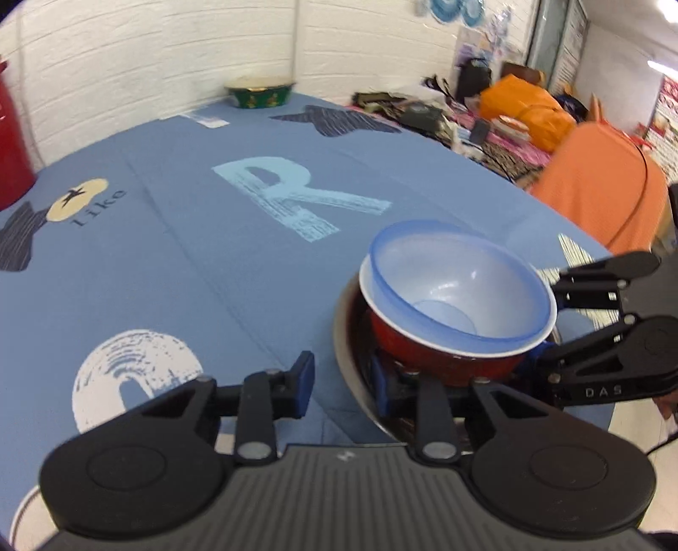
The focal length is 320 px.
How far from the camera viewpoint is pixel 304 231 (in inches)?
11.13

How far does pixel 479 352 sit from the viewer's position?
0.11 metres

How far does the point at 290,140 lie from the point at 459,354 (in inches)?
16.97

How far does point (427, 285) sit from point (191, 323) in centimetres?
15.8

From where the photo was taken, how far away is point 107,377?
6.18 inches

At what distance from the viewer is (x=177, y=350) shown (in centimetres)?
18.3

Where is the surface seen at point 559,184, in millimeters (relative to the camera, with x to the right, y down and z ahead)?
(566, -263, 689)

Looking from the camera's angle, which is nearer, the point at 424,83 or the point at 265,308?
the point at 265,308

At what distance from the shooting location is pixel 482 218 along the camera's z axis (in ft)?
1.11

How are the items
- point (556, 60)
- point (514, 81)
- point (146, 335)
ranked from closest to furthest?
point (146, 335) → point (514, 81) → point (556, 60)

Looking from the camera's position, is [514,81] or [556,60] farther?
[556,60]

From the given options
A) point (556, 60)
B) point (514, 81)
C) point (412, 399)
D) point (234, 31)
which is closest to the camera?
point (412, 399)

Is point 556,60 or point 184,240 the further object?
point 556,60

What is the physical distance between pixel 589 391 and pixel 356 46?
1.02 metres

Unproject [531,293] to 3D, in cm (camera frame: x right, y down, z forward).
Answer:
(9.5, 0.6, 14.7)

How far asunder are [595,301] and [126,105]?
80.5 centimetres

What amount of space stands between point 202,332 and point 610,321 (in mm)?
377

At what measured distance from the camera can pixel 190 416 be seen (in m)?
0.07

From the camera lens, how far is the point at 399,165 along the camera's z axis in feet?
1.35

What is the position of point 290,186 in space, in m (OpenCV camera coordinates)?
(-0.067, -0.107, 0.339)

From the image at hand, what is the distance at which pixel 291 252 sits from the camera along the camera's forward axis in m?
0.26

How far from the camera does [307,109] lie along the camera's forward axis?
578mm

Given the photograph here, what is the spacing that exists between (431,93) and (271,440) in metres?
1.15
